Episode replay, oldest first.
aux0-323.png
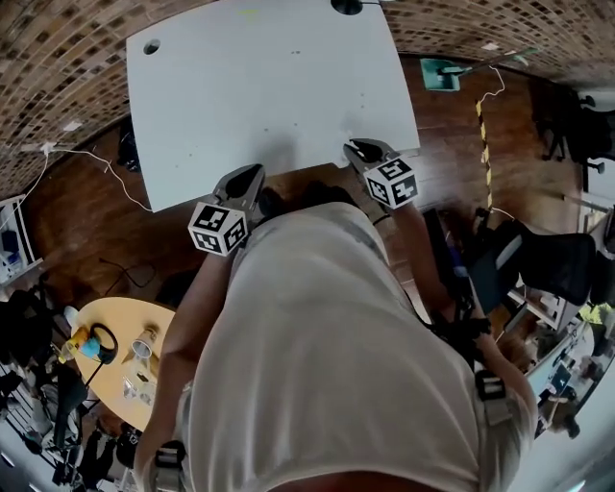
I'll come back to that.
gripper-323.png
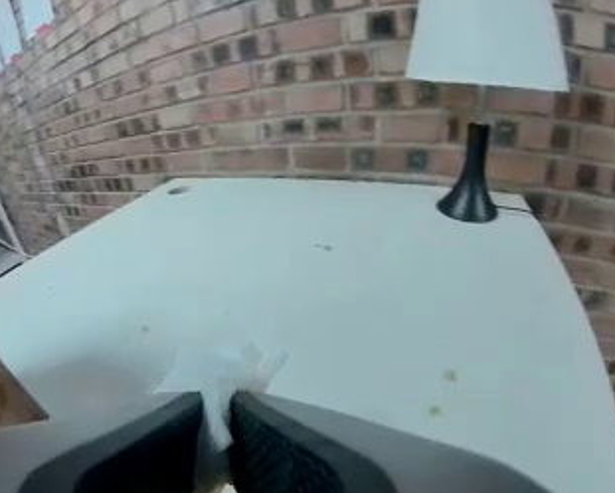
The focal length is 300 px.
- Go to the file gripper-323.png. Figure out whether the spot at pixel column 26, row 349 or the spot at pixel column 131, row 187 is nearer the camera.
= spot at pixel column 26, row 349
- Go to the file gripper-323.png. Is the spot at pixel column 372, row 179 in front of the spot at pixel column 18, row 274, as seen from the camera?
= no
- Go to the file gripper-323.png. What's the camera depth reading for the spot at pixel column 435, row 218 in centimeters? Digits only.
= 46.2
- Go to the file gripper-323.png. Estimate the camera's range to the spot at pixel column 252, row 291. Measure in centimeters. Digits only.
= 32.4
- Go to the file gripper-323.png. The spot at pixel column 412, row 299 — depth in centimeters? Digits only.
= 31.0
